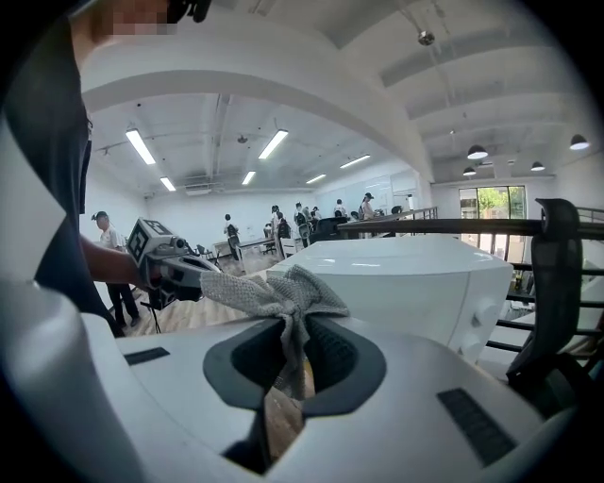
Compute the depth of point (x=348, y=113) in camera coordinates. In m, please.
1.193 m
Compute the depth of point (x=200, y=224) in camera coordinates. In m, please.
4.673 m
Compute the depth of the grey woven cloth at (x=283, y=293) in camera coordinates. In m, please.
0.099 m
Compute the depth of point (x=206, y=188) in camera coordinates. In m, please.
4.662 m
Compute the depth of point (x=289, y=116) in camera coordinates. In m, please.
2.622 m
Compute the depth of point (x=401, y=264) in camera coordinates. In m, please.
0.204 m
